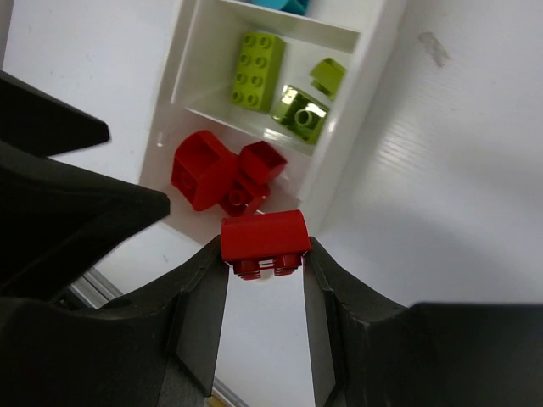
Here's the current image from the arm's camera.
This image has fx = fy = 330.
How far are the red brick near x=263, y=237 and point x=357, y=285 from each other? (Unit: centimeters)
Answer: 4.4 cm
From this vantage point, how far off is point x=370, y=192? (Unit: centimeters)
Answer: 28.0 cm
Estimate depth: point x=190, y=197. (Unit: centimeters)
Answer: 26.0 cm
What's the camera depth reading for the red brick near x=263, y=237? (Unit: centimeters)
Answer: 12.4 cm
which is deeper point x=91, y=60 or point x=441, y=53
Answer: Point x=91, y=60
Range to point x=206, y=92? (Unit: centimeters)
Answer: 28.6 cm
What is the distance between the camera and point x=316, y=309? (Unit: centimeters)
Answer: 9.2 cm
